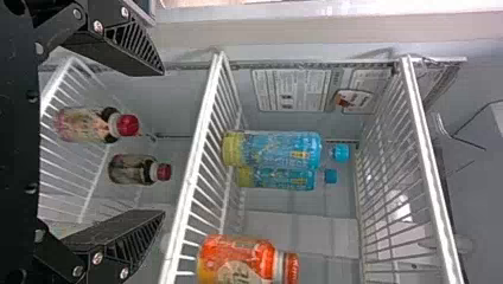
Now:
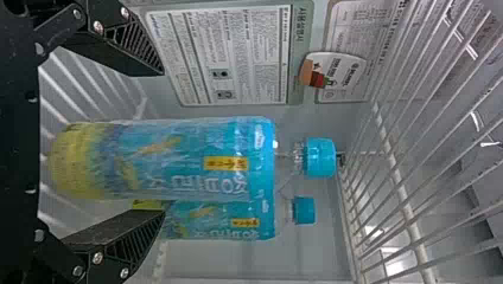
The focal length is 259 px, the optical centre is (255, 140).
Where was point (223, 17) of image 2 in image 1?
[294, 73]
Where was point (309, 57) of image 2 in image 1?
[339, 92]
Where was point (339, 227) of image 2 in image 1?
[352, 187]
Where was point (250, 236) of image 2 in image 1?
[300, 188]
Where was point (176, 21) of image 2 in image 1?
[268, 74]
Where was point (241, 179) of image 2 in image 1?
[305, 161]
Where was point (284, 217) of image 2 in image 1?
[319, 179]
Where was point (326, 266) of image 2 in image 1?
[341, 210]
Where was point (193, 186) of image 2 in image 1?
[284, 163]
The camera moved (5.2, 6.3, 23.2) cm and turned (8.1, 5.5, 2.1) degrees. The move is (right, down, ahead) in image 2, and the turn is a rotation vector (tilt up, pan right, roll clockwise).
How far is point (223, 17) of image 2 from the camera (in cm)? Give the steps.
Same point in image 1: (294, 73)
Lens distortion: small
Without the rotation = (294, 73) rotated by (-8.1, -5.5, -2.1) degrees = (266, 111)
Shift in y = 111 - 17 = 94 px
Pixels from centre = 111 - 140 = -29 px
Depth = (focal length · move down - pixels from centre · move ahead) / shift = (259 · 6.3 - (-29) · 23.2) / 94 = (1631.7 - (-672.8)) / 94 = 2304.5 / 94 = 24.5 cm
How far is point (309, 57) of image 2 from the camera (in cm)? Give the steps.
Same point in image 1: (339, 92)
Lens distortion: small
Without the rotation = (339, 92) rotated by (-8.1, -5.5, -2.1) degrees = (310, 127)
Shift in y = 127 - 57 = 70 px
Pixels from centre = 127 - 140 = -13 px
Depth = (focal length · move down - pixels from centre · move ahead) / shift = (259 · 6.3 - (-13) · 23.2) / 70 = (1631.7 - (-301.6)) / 70 = 1933.3 / 70 = 27.6 cm
